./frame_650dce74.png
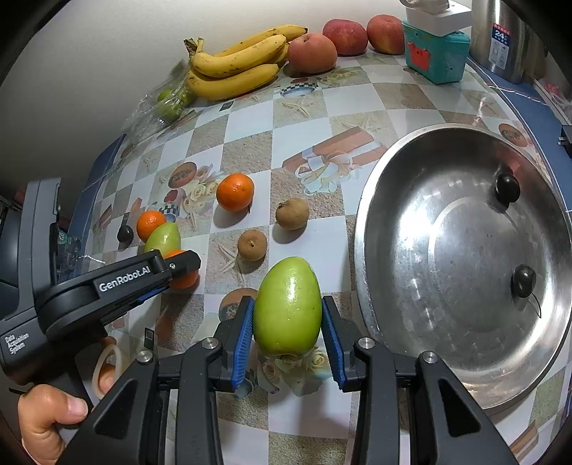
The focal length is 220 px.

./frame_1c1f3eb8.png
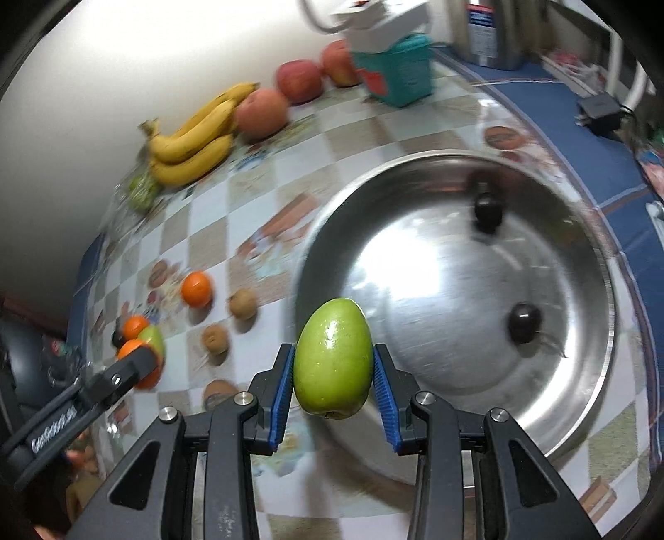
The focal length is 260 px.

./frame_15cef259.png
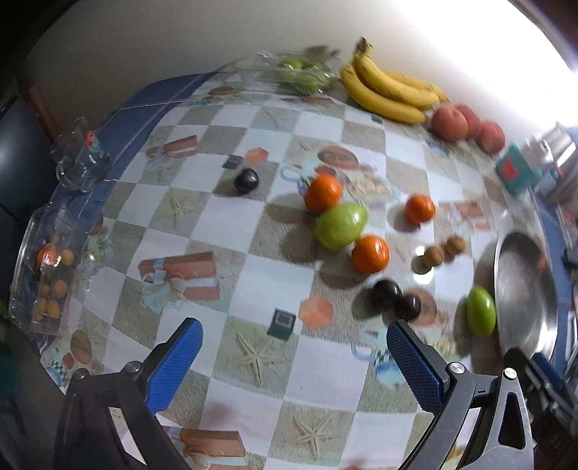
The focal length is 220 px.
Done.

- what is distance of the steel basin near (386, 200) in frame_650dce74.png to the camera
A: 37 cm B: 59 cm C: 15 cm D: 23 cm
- C: 15 cm
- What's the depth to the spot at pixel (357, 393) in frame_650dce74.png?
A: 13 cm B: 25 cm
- A: 13 cm
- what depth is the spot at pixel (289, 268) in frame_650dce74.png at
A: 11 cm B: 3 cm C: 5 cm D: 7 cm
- A: 11 cm
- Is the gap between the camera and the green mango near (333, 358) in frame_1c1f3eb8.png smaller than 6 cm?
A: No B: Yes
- A: No
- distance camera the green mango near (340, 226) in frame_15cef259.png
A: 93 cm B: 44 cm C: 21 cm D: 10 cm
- C: 21 cm
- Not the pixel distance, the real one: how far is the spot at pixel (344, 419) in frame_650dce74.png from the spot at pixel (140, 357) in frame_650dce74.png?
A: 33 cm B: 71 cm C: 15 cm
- C: 15 cm
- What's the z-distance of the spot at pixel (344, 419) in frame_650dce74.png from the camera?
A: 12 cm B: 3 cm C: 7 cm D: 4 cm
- A: 12 cm
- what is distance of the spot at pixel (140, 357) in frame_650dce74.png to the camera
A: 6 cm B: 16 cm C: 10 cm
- A: 6 cm
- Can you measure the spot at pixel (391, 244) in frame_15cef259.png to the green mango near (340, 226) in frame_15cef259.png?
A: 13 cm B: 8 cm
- B: 8 cm
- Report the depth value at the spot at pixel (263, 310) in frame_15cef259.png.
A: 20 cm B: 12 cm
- A: 20 cm
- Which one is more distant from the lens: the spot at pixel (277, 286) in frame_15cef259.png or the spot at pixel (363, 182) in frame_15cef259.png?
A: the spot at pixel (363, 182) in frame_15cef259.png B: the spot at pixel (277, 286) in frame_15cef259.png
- A: the spot at pixel (363, 182) in frame_15cef259.png
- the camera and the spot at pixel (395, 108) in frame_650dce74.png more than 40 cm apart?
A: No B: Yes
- A: No
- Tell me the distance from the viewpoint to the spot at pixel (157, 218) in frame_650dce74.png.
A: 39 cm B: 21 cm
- B: 21 cm
